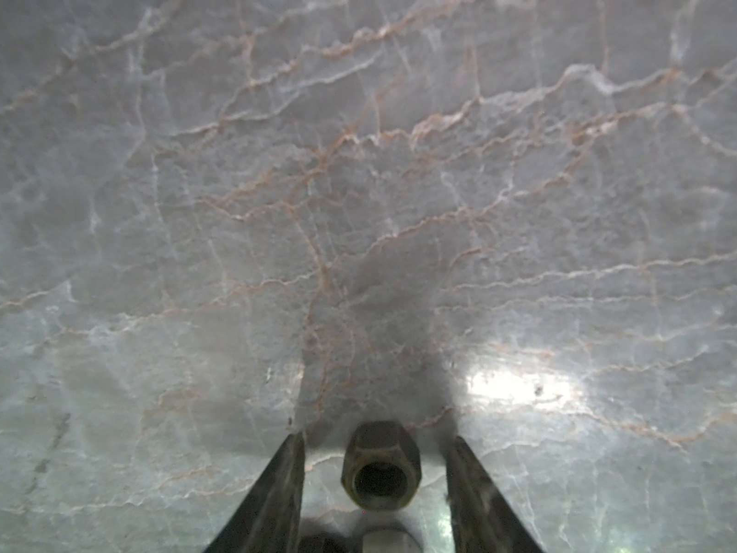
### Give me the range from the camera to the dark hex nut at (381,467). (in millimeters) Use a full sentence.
The z-distance from the camera to the dark hex nut at (381,467) is 91 mm.

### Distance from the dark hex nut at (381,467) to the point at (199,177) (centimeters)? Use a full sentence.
The dark hex nut at (381,467) lies at a distance from the point at (199,177) of about 8.9 cm.

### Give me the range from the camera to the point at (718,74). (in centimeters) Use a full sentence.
The depth of the point at (718,74) is 6.4 cm.

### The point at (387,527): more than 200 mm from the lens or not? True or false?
false

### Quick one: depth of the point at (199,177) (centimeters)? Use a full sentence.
The point at (199,177) lies at roughly 7.5 cm from the camera.

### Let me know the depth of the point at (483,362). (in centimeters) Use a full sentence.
The estimated depth of the point at (483,362) from the camera is 8.5 cm.

